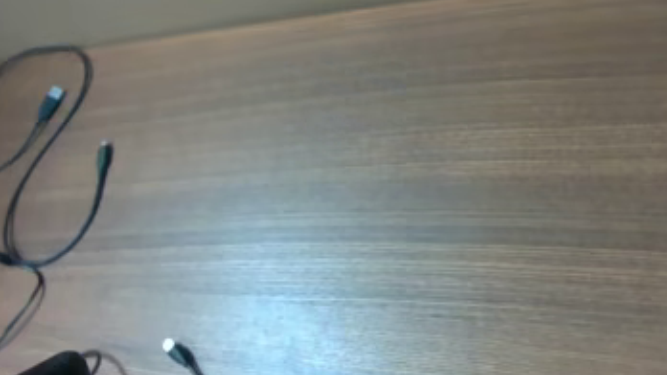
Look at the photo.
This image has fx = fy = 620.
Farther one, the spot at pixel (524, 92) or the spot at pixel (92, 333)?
the spot at pixel (92, 333)
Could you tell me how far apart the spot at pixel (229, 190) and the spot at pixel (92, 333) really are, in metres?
0.166 meters
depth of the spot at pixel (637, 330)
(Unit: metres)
0.355 meters
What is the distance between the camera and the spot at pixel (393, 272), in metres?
0.448 meters
